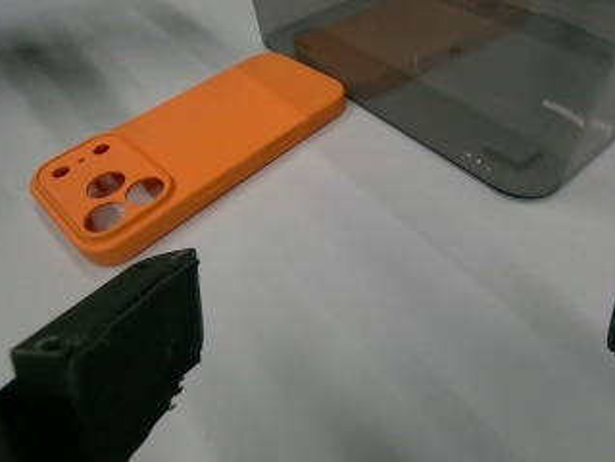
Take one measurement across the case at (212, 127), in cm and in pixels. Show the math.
Actual span ≈ 15.0 cm
Edge pixels: (60, 229), (305, 65)
Apparent span = √((305 − 60)² + (229 − 65)²) = 295 px
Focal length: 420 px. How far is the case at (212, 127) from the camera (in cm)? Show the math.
Distance = focal length × actual span / apparent span = 420 × 15.0 / 295 = 21.4 cm
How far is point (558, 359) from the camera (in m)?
0.14
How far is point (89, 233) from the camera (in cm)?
16.7
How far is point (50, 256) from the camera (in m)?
0.18
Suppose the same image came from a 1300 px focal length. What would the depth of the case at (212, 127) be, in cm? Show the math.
Distance = focal length × actual span / apparent span = 1300 × 15.0 / 295 = 66.1 cm
